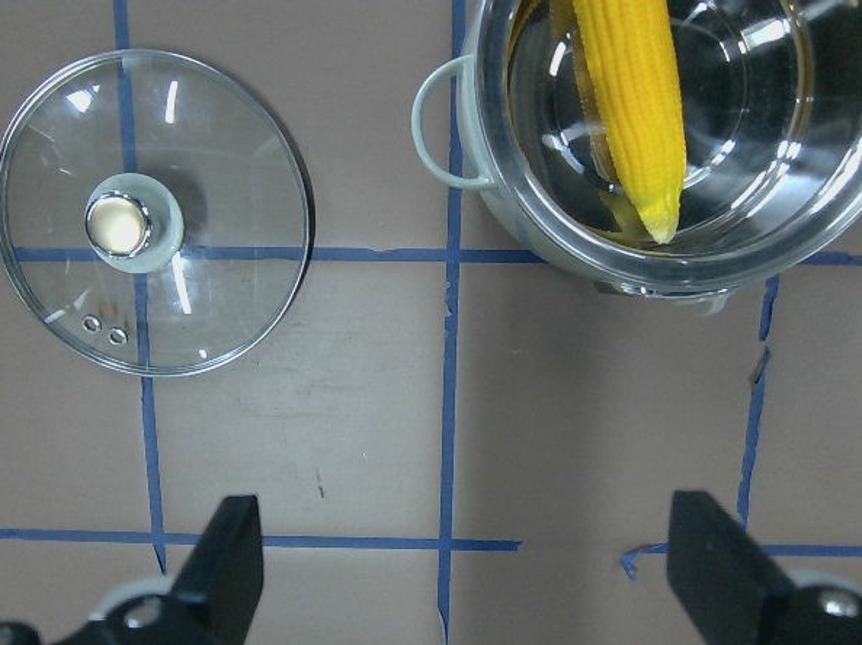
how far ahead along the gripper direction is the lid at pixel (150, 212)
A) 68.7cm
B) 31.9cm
B

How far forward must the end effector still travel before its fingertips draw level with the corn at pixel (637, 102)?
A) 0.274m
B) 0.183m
A

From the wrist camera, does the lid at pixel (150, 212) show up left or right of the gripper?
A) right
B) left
B

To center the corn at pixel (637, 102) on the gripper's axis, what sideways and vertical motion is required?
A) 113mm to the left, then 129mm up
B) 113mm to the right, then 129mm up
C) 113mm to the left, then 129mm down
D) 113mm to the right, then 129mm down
B

